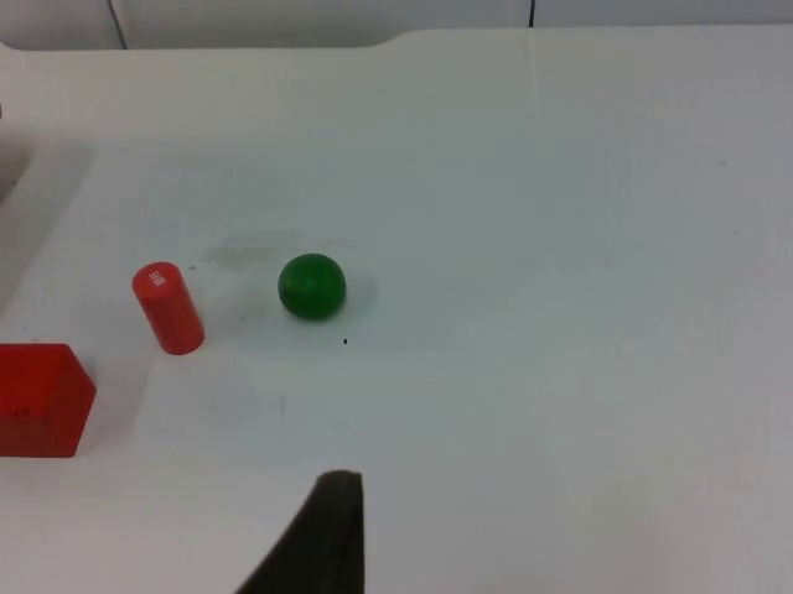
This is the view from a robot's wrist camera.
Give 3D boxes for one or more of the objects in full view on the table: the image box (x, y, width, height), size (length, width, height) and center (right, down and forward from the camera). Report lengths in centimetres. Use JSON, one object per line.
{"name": "red cylinder", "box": [133, 262, 71, 93], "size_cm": [2.8, 2.3, 6.0], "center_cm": [-13.8, 1.0, 46.7]}
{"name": "green ball", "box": [279, 254, 67, 67], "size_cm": [4.0, 3.2, 3.9], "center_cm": [-5.3, -0.1, 48.8]}

